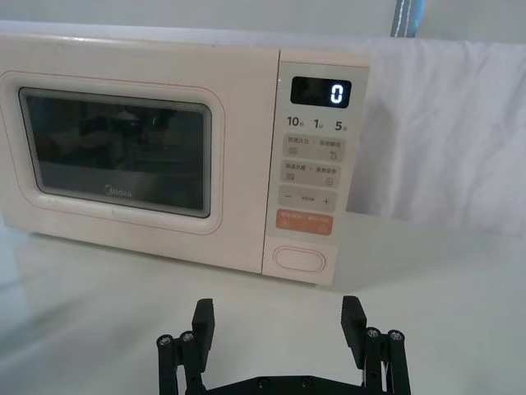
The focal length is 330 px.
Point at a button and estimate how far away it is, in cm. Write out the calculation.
Pixel: (297, 259)
Endpoints: (274, 256), (324, 263)
Apparent size = √((324 − 274)² + (263 − 256)²) = 50 px
True size ≈ 5.6 cm
Depth = focal length × true size / apparent size = 330 × 5.6 / 50 = 37.0 cm
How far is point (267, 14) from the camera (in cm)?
65.9
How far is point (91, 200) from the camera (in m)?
0.388
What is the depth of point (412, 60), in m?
0.547
